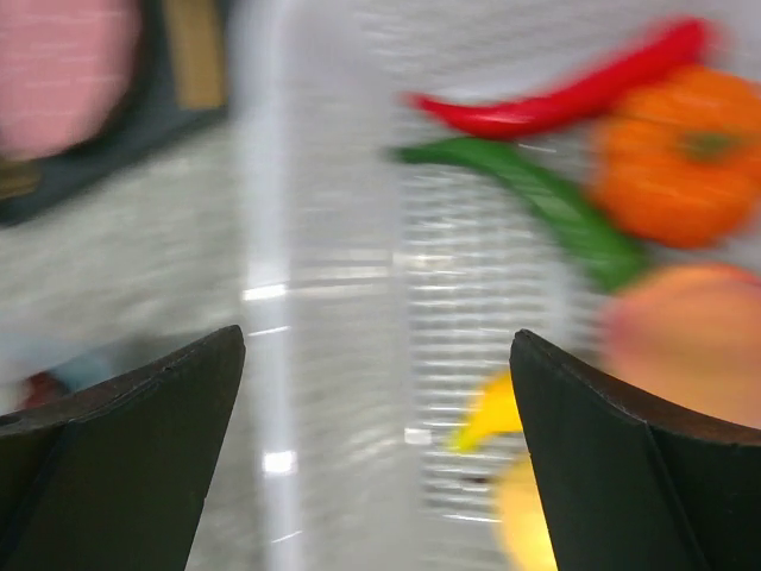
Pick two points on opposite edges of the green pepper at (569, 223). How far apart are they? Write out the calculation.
Actual span ≈ 13.0 cm
Opposite edges: (439, 141), (643, 271)
Span in the image = √((643 - 439)² + (271 - 141)²) = 242 px
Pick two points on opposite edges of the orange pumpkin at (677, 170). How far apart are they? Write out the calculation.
Actual span ≈ 7.9 cm
Opposite edges: (670, 245), (688, 66)
Span in the image = √((688 - 670)² + (245 - 66)²) = 180 px
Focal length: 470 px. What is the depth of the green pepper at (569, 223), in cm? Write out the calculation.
Distance = focal length × actual span / span in the image = 470 × 13.0 / 242 = 25.2 cm
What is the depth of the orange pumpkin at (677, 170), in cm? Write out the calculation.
Distance = focal length × actual span / span in the image = 470 × 7.9 / 180 = 20.6 cm
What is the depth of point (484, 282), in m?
0.283
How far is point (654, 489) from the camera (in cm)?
6.7
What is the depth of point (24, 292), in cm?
43.5
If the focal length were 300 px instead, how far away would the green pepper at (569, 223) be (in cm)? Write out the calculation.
Distance = focal length × actual span / span in the image = 300 × 13.0 / 242 = 16.1 cm
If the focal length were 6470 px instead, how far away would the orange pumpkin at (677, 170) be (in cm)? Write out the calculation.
Distance = focal length × actual span / span in the image = 6470 × 7.9 / 180 = 284.0 cm
